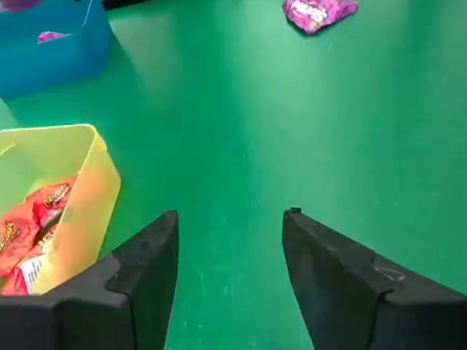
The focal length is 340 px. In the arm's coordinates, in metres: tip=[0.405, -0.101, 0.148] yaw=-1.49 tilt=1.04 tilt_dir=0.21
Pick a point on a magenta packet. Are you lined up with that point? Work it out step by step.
Magenta packet: pixel (313, 7)
Where the gripper would land, going straight down: (267, 331)
Offset right in the picture ≈ 0.100 m
Offset up in the picture ≈ 0.344 m
Picture right, in the arm's axes = (cos(yaw), sin(yaw)) = (cos(-1.49), sin(-1.49)) = (0.081, -0.997)
Picture up, in the arm's axes = (-sin(yaw), cos(yaw)) = (0.997, 0.081)
Move = offset right * picture right + offset up * picture up = 0.100 * (0.081, -0.997) + 0.344 * (0.997, 0.081) = (0.351, -0.072) m
Goal = tip + move = (0.405, -0.101) + (0.351, -0.072) = (0.756, -0.173) m
Length of the move = sqrt(0.351^2 + (-0.072)^2) = 0.358 m
Lined up (within 0.02 m)? 0.358 >= 0.02, so no
